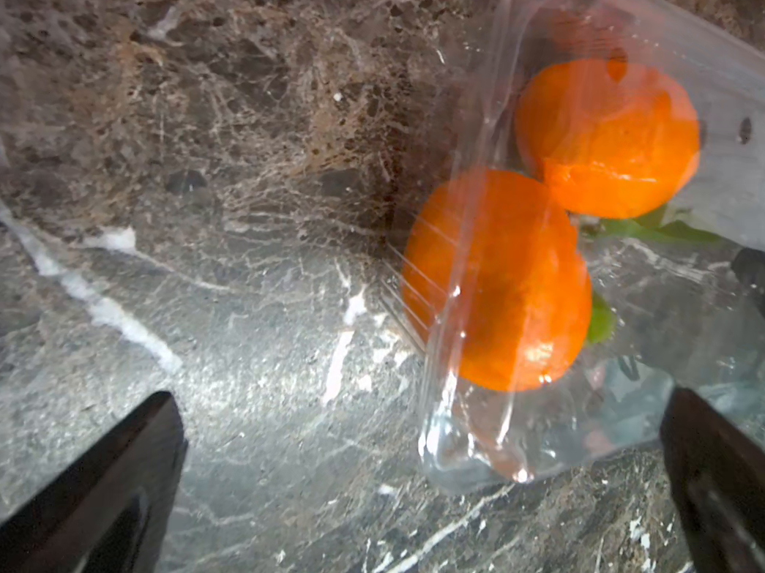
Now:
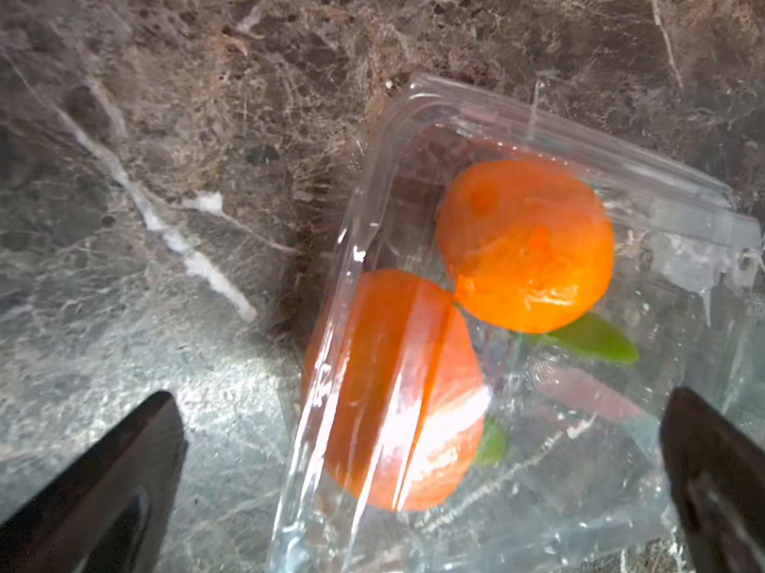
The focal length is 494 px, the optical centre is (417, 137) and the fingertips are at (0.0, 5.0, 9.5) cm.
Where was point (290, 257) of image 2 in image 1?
[221, 296]
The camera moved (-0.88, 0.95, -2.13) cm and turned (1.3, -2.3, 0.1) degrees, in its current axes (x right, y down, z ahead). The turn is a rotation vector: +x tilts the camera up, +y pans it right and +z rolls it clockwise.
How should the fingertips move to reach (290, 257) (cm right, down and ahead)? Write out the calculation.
In image 1: (221, 296)
Lens distortion: small
Without the rotation = (221, 296) rotated by (-1.3, 2.3, -0.1) degrees = (243, 306)
Disparity in y = 306 - 257 = 49 px
Pixels from centre = 306 - 137 = 169 px
Depth = (focal length * move down - pixels from centre * move ahead) / disparity = (494 * 0.95 - 169 * (-2.13)) / 49 = (469.3 - (-359.97)) / 49 = 829.27 / 49 = 16.9 cm
Right of the camera: about -4.4 cm
Down from the camera: about 3.9 cm
From the fingertips = (right, down, depth) - fingertips = (-4.4, 3.9, 16.9) - (0.0, 5.0, 9.5) = (-4.4, -1.1, 7.4) cm
Would the fingertips close on that exact spot? no
